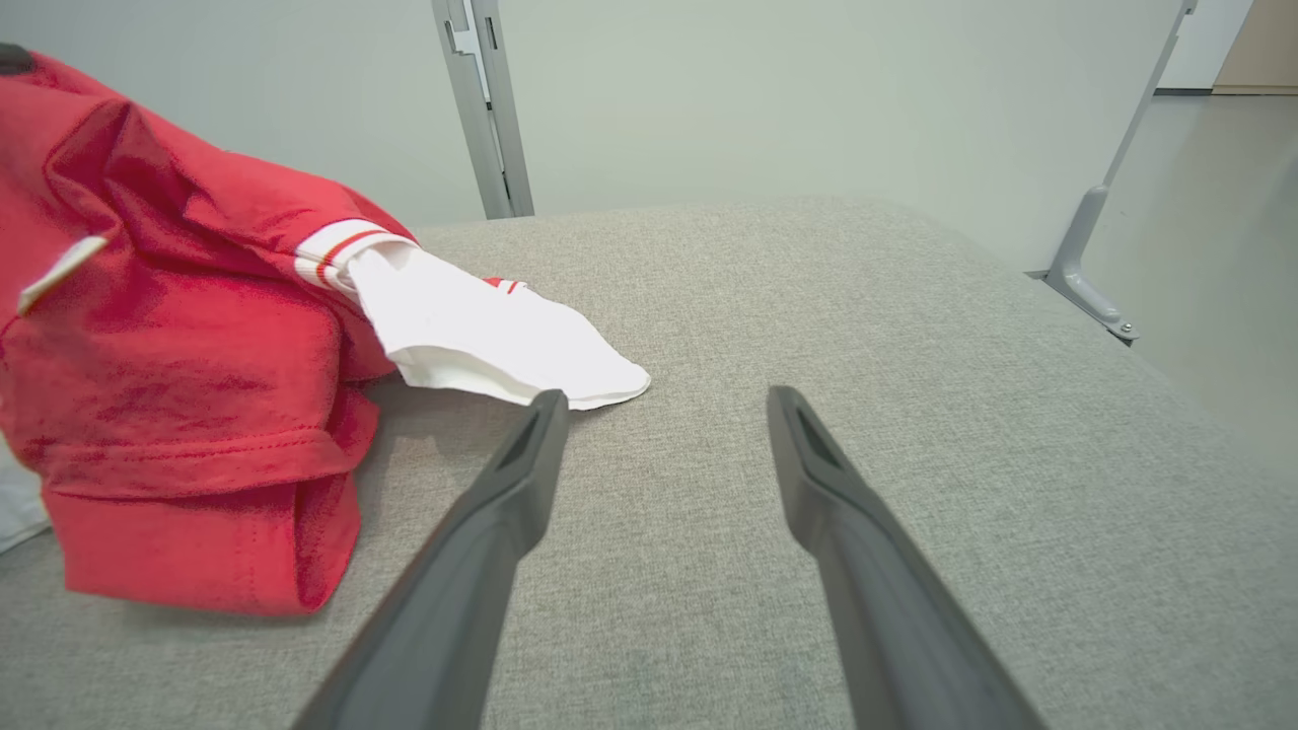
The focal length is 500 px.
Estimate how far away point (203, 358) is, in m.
0.169
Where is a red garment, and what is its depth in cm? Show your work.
Position in the image: (191, 353)
Edge pixels: (147, 600), (206, 144)
Size in pixels = √((206 - 147)² + (600 - 144)²) = 460 px
Actual size ≈ 16.2 cm
Depth = focal length × actual size / size in pixels = 500 × 16.2 / 460 = 17.6 cm
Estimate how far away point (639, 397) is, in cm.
24.5
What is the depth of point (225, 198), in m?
0.177
